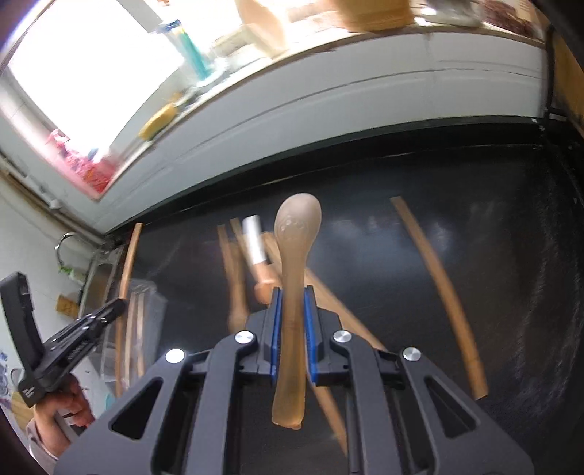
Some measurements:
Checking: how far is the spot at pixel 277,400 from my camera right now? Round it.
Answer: The camera is 9 centimetres from the spot at pixel 277,400.
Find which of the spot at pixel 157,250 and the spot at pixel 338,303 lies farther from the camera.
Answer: The spot at pixel 157,250 lies farther out.
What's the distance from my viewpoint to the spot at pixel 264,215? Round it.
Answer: The spot at pixel 264,215 sits about 33 centimetres away.
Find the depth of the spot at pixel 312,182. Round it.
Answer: It's about 32 centimetres away.
